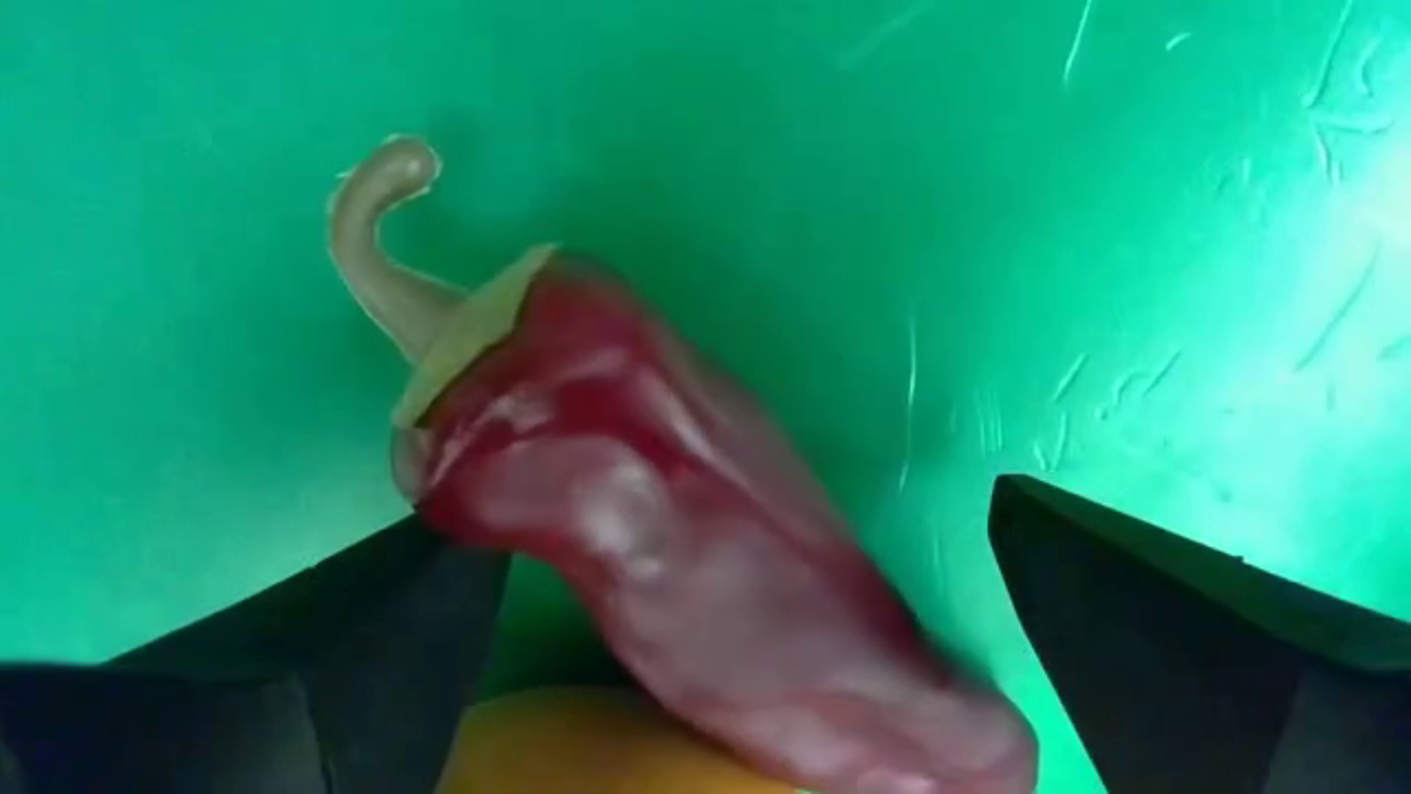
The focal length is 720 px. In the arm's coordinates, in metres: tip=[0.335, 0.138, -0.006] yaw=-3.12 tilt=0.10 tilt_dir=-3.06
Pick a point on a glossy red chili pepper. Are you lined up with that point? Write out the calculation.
Glossy red chili pepper: pixel (660, 530)
Going straight down, the gripper lands at: (772, 519)
Error right in the picture ≈ -0.018 m
Error up in the picture ≈ 0.015 m
Picture right, in the arm's axes = (cos(yaw), sin(yaw)) = (cos(-3.12), sin(-3.12)) = (-1.000, -0.022)
Picture up, in the arm's axes = (-sin(yaw), cos(yaw)) = (0.022, -1.000)
Move = error right × picture right + error up × picture up = -0.018 × (-1.000, -0.022) + 0.015 × (0.022, -1.000) = (0.018, -0.015) m
New position = tip + move = (0.335, 0.138) + (0.018, -0.015) = (0.353, 0.123) m
Distance to move = √(0.018² + (-0.015)²) = 0.023 m
Lined up (within 0.02 m)? 0.023 ≥ 0.02, so no
